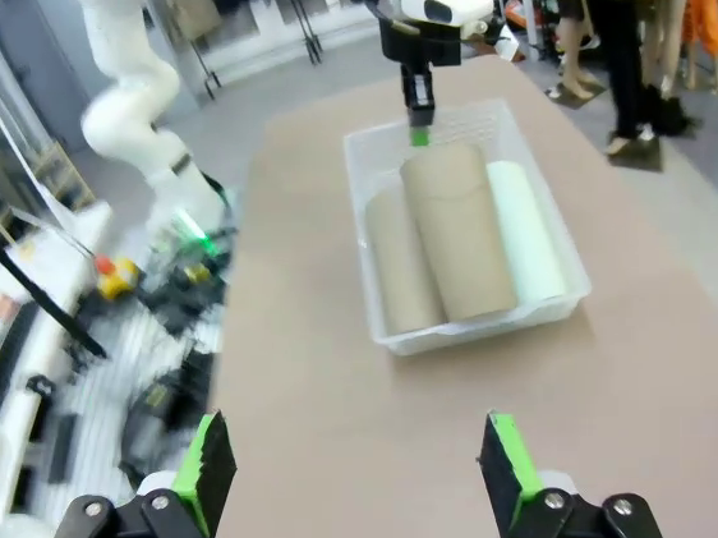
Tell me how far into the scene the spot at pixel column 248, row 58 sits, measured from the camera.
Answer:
It's about 149.0 in away.
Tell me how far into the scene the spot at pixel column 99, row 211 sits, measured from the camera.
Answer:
It's about 47.0 in away.
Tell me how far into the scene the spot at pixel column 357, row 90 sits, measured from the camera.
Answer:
It's about 39.8 in away.
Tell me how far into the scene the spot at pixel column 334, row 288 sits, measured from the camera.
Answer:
It's about 23.4 in away.
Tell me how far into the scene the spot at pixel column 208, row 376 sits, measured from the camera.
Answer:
It's about 28.7 in away.
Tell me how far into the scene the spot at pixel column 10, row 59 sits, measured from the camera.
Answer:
It's about 134.1 in away.
